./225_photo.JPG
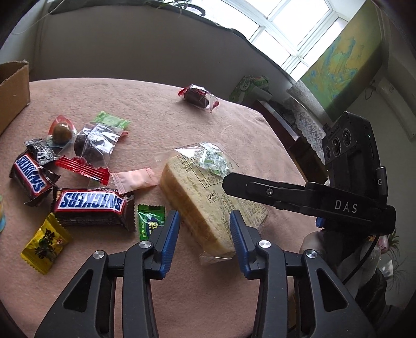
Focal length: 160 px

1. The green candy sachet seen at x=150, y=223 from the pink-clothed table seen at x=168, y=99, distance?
218 mm
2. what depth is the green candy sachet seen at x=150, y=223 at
125 mm
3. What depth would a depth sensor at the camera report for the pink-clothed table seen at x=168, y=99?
257 mm
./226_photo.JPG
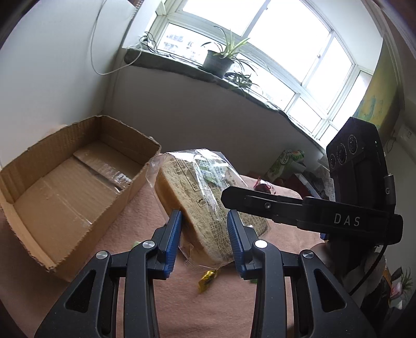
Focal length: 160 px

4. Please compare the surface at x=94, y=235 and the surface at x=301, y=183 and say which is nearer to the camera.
The surface at x=94, y=235
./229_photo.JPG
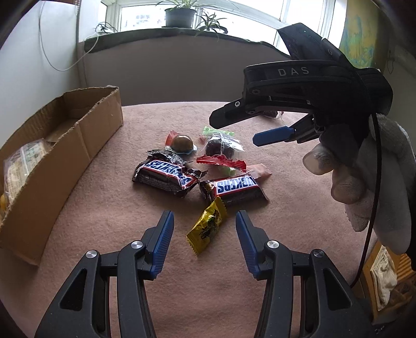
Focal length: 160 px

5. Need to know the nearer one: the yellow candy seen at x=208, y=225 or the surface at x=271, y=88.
The surface at x=271, y=88
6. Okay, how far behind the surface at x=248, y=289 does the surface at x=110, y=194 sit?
45 mm
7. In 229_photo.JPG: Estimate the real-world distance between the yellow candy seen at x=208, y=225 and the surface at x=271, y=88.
112 mm
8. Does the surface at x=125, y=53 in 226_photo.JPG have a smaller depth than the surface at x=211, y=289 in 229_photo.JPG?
No
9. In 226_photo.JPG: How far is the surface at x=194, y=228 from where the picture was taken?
110 mm
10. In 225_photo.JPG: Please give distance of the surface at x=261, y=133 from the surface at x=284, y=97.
1004 mm
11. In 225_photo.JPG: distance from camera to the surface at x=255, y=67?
757 mm
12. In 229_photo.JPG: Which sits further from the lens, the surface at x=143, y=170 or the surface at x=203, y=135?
The surface at x=203, y=135
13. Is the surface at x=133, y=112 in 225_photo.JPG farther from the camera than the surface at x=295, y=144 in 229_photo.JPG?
No
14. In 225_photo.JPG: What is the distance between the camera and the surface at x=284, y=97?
1068 mm
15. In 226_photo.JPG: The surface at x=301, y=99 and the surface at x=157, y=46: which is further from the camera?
The surface at x=301, y=99
